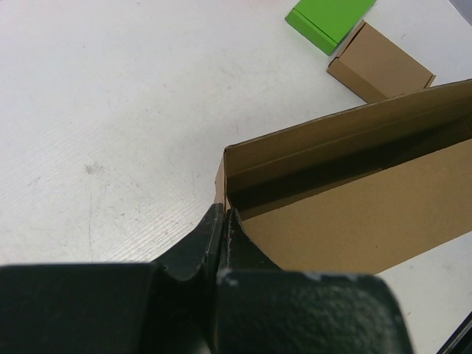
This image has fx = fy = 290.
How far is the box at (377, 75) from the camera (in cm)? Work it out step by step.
True span ≈ 9.2 cm
Edges: (361, 97), (399, 48)
Apparent span = √((399 - 361)² + (97 - 48)²) = 62 px
Depth = focal length · true span / apparent span = 290 · 9.2 / 62 = 43.0 cm
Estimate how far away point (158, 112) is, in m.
0.373
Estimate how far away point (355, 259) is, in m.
0.182
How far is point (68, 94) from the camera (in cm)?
36.1
